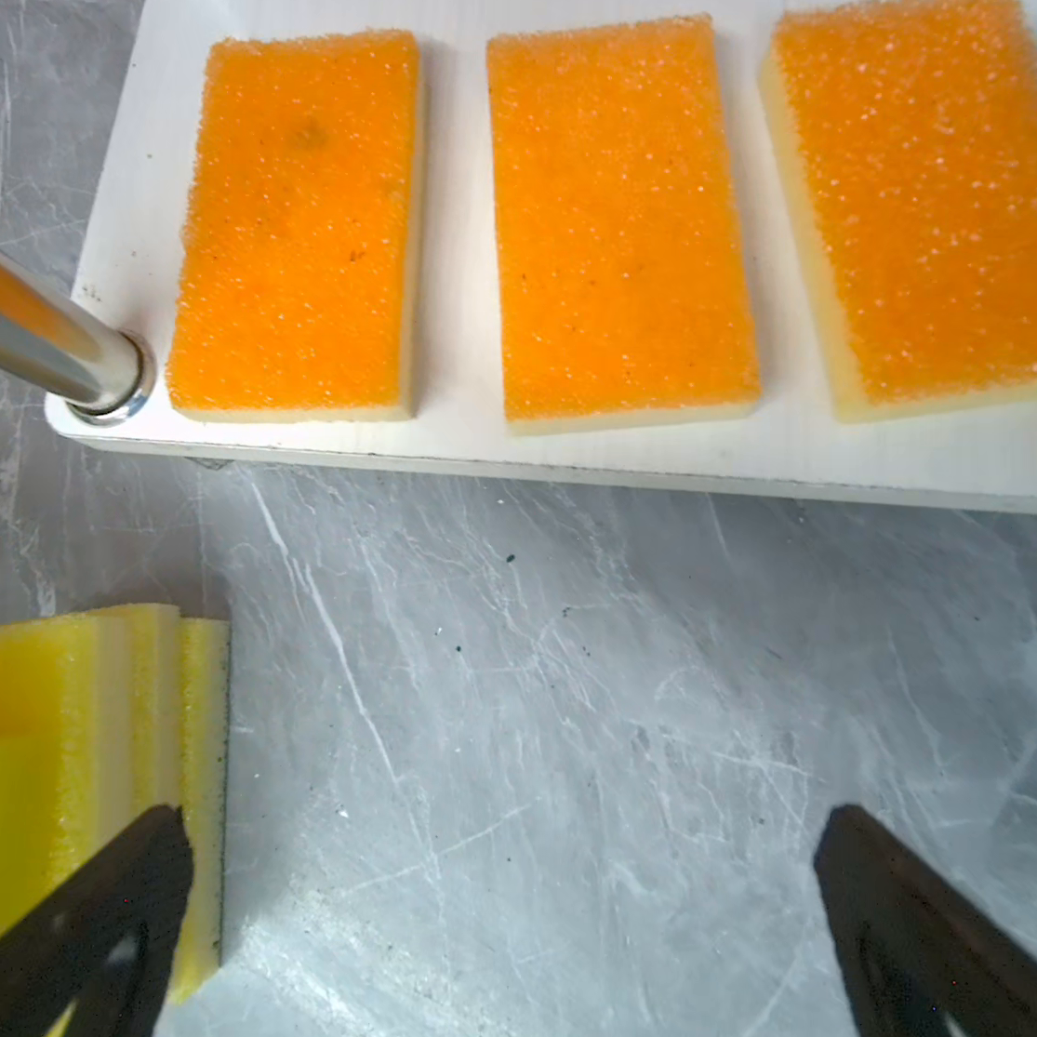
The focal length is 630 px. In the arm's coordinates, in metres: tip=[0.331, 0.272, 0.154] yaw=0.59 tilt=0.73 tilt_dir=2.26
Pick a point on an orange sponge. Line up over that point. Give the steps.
Orange sponge: at (628, 329)
Spot straight below the gripper: (551, 740)
Gap right in the image ≈ 0.025 m
Gap up in the image ≈ 0.107 m
Image right, in the arm's axes = (cos(yaw), sin(yaw)) = (cos(0.59), sin(0.59)) = (0.831, 0.556)
Image up, in the arm's axes = (-sin(yaw), cos(yaw)) = (-0.556, 0.831)
Move = gap right * image right + gap up * image up = 0.025 * (0.831, 0.556) + 0.107 * (-0.556, 0.831) = (-0.039, 0.103) m
Goal = tip + move = (0.331, 0.272) + (-0.039, 0.103) = (0.292, 0.375) m
Length of the move = sqrt((-0.039)^2 + 0.103^2) = 0.110 m
Already lined up (within 0.02 m)? 0.110 >= 0.02, so no
